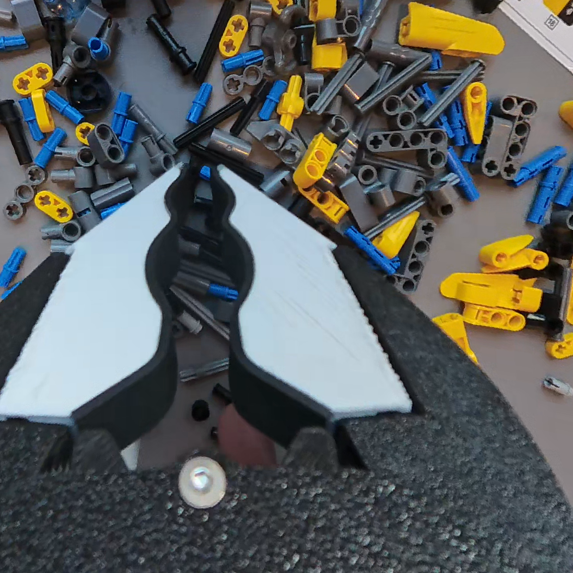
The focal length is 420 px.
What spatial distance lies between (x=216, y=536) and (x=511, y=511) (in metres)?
0.038

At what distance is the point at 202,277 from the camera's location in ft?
0.538

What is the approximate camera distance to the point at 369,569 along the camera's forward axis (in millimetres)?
53

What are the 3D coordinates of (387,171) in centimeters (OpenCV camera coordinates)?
(3.7, -4.7, 16.8)

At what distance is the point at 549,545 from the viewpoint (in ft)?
0.207

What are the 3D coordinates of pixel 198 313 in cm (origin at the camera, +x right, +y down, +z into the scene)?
(-3.7, 0.9, 16.9)

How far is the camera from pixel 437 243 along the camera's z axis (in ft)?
0.622

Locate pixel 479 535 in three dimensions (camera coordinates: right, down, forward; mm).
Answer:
(20, 27, 59)

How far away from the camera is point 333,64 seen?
150 mm

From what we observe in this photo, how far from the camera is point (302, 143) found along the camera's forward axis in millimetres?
154

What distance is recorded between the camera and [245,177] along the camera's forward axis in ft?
0.522

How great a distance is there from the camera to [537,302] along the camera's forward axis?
199mm

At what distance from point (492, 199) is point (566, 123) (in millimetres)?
42

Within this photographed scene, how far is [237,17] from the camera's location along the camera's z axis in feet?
0.455
